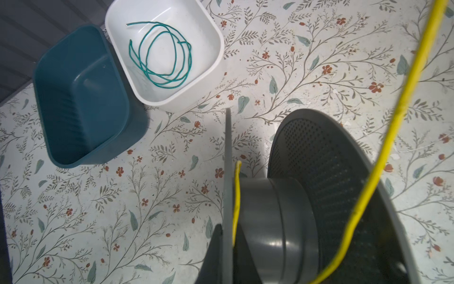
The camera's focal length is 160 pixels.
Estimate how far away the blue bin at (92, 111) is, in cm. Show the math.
Real span ≈ 24.8 cm
Edge pixels: (51, 47), (111, 159)
Span in the image = √((111 − 51)² + (159 − 47)²) = 127 px
Depth = focal length × real span / span in the image = 160 × 24.8 / 127 = 31.2 cm
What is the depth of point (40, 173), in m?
0.344
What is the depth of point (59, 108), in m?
0.317
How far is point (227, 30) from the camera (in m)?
0.321
